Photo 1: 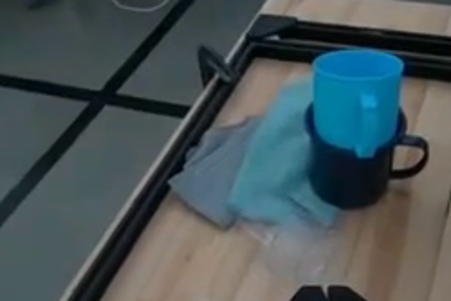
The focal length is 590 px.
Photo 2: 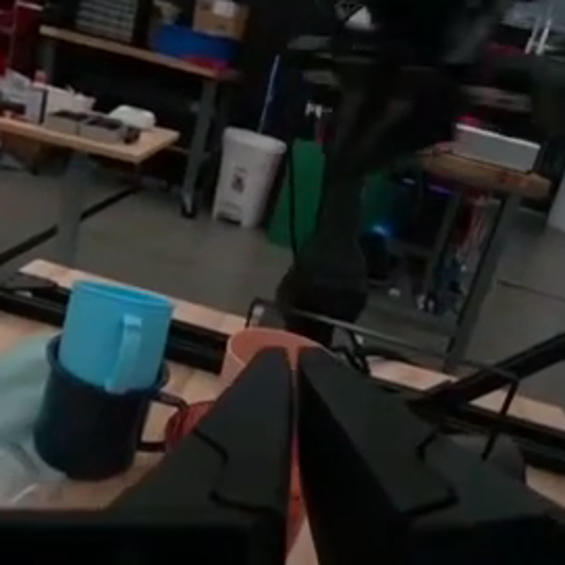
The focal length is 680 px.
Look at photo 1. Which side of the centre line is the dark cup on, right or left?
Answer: right
